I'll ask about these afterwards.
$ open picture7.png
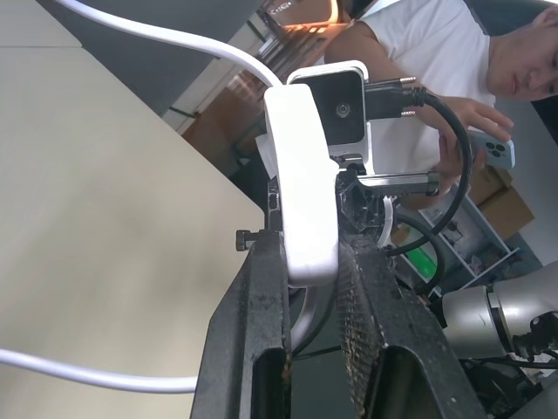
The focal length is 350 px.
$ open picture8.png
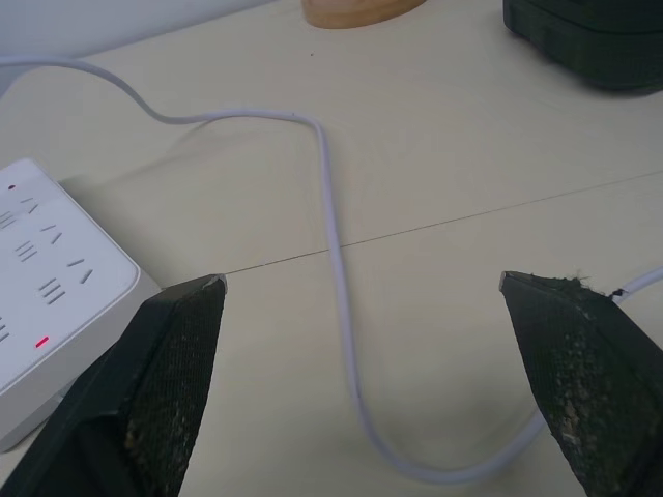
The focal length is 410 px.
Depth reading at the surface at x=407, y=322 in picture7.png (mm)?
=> 64 mm
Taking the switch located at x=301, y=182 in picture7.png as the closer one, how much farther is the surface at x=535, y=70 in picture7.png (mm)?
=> 664 mm
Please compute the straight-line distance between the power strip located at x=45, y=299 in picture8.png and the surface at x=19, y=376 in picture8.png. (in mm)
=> 35 mm
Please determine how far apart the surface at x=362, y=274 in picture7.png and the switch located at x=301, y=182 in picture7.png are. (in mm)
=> 29 mm
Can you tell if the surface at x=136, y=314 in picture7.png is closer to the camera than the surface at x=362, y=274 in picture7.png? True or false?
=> false
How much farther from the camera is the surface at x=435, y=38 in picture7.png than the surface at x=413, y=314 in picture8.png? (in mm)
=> 640 mm
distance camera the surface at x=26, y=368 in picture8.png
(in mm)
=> 153 mm
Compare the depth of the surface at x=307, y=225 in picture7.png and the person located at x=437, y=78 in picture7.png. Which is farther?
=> the person located at x=437, y=78 in picture7.png
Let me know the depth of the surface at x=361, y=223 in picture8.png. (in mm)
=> 209 mm
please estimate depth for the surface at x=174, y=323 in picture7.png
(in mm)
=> 352 mm
